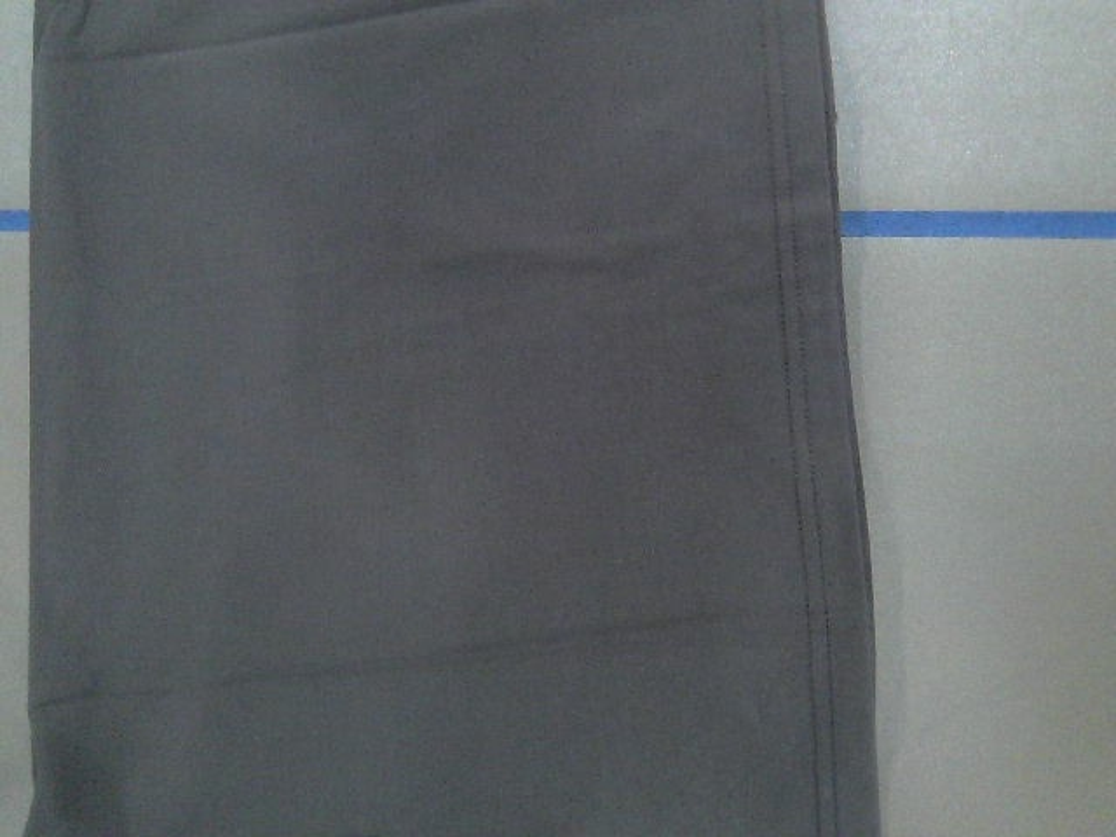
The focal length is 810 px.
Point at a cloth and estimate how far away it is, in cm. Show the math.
Location: (450, 523)
Edges: (32, 418), (853, 418)
Size in the image = 853 - 32 = 821 px
Physical size: about 35.1 cm
Distance from the camera = focal length * physical size / size in the image = 810 * 35.1 / 821 = 34.6 cm
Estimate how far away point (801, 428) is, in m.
0.303
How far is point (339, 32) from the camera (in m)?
0.347
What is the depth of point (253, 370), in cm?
34.3
